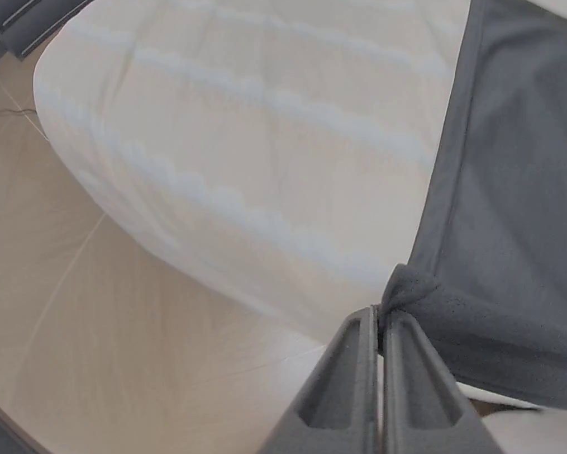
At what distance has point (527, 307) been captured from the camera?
11.2 cm

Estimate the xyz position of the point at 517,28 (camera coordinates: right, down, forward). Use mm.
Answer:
(212, -186, 171)

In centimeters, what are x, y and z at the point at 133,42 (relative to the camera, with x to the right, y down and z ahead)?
(-14.9, -15.5, 23.1)

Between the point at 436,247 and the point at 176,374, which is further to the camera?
the point at 176,374

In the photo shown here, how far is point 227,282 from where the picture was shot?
0.267m

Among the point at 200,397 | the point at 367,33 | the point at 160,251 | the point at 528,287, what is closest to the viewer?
the point at 528,287

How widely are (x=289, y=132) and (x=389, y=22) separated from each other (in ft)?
0.473

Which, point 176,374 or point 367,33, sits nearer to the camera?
point 367,33

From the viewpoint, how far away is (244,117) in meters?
0.184

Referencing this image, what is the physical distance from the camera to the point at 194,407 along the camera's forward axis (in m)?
0.537

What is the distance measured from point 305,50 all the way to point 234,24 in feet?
0.260

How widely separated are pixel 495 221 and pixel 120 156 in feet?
0.832

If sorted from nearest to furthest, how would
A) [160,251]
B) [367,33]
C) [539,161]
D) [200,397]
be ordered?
1. [539,161]
2. [367,33]
3. [160,251]
4. [200,397]

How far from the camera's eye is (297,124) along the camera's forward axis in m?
0.175

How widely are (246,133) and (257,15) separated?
0.135 m

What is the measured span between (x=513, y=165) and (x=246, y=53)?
211 millimetres

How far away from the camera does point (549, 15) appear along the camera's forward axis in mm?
174

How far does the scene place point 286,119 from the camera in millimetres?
178

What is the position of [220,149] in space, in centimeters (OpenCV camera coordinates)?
(-4.1, -4.6, 18.2)

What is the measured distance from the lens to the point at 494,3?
0.609 ft

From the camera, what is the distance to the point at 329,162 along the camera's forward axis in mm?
163

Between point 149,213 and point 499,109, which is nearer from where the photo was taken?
point 499,109

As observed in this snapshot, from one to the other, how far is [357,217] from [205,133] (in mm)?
111
